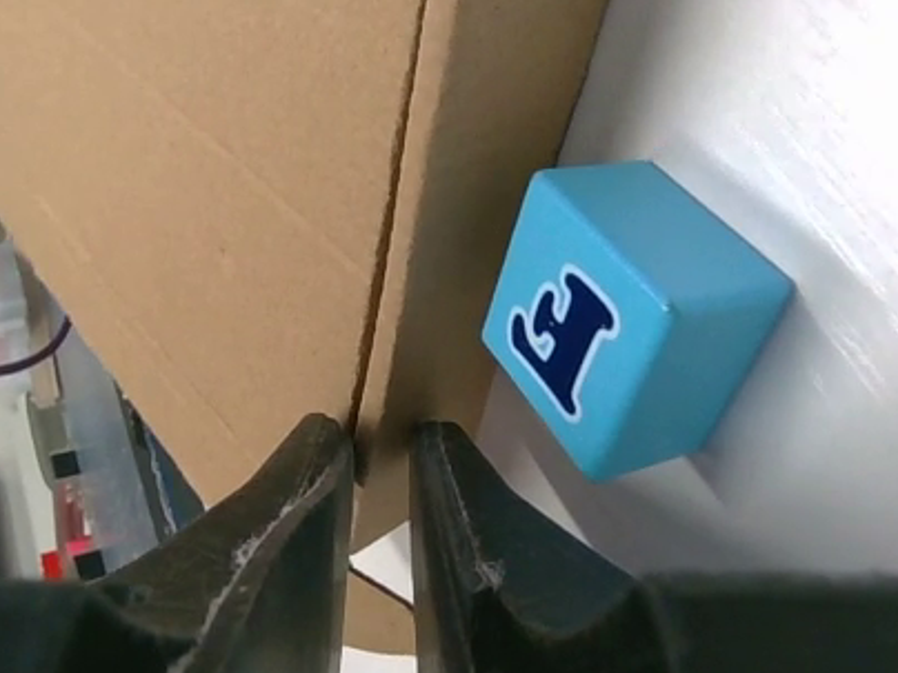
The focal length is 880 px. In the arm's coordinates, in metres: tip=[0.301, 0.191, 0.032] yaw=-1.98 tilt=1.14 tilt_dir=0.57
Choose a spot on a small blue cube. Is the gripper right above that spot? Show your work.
Small blue cube: pixel (639, 318)
Going straight down, the gripper lands at: (385, 430)
Error right in the picture: about 0.051 m
Error up in the picture: about 0.035 m
Picture right, in the arm's axes = (cos(yaw), sin(yaw)) = (cos(-1.98), sin(-1.98)) = (-0.398, -0.917)
Picture up, in the arm's axes = (-sin(yaw), cos(yaw)) = (0.917, -0.398)
Move = error right * picture right + error up * picture up = 0.051 * (-0.398, -0.917) + 0.035 * (0.917, -0.398) = (0.012, -0.061) m
Target = tip + move = (0.301, 0.191) + (0.012, -0.061) = (0.313, 0.130) m
Length of the move = sqrt(0.012^2 + (-0.061)^2) = 0.062 m
Lined up (within 0.02 m)? 0.062 >= 0.02, so no
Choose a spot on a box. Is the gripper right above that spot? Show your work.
Box: pixel (205, 85)
Going straight down, the gripper lands at: (385, 430)
Error right in the picture: about -0.036 m
Error up in the picture: about 0.055 m
Picture right, in the arm's axes = (cos(yaw), sin(yaw)) = (cos(-1.98), sin(-1.98)) = (-0.398, -0.917)
Picture up, in the arm's axes = (-sin(yaw), cos(yaw)) = (0.917, -0.398)
Move = error right * picture right + error up * picture up = -0.036 * (-0.398, -0.917) + 0.055 * (0.917, -0.398) = (0.065, 0.011) m
Target = tip + move = (0.301, 0.191) + (0.065, 0.011) = (0.366, 0.202) m
Length of the move = sqrt(0.065^2 + 0.011^2) = 0.066 m
Lined up (within 0.02 m)? 0.066 >= 0.02, so no
